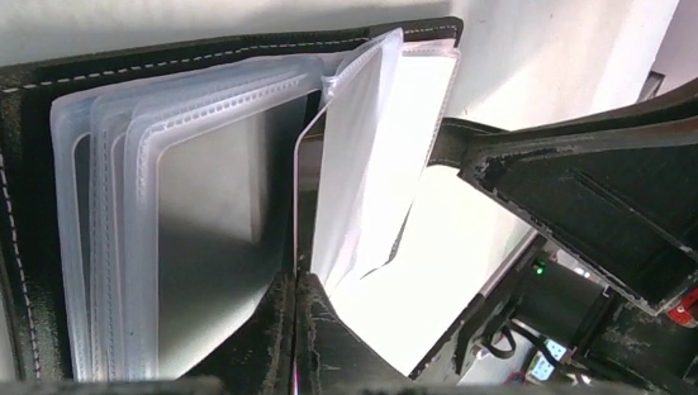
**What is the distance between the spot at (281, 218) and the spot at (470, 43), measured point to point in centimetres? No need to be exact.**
They're about 11 cm apart.

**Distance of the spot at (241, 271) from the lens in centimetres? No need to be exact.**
About 14 cm from the camera.

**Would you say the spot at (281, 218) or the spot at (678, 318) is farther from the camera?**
It would be the spot at (678, 318).

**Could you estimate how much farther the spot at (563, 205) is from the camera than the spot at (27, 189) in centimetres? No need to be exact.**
Just about 11 cm.

